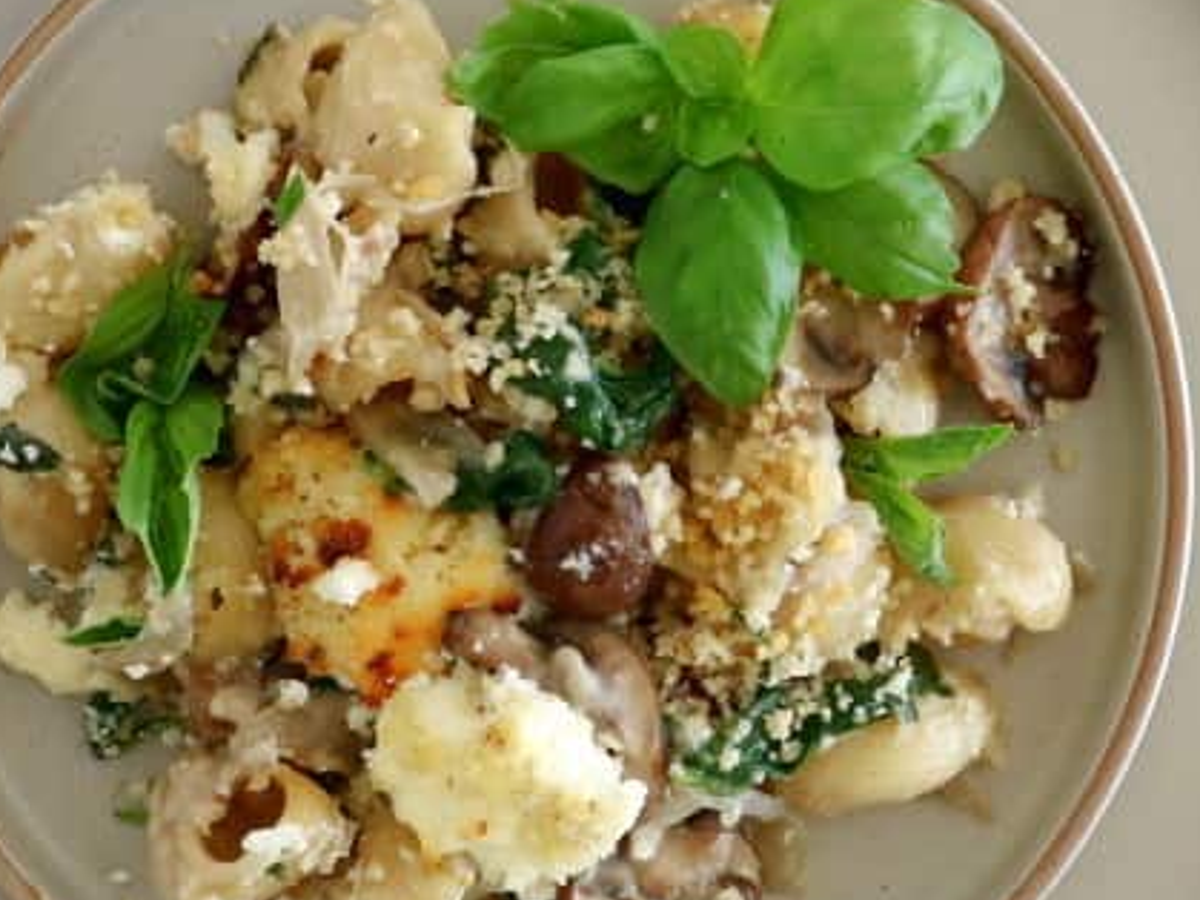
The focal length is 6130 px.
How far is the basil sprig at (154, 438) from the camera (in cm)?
80.4
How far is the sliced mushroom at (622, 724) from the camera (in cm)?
80.5
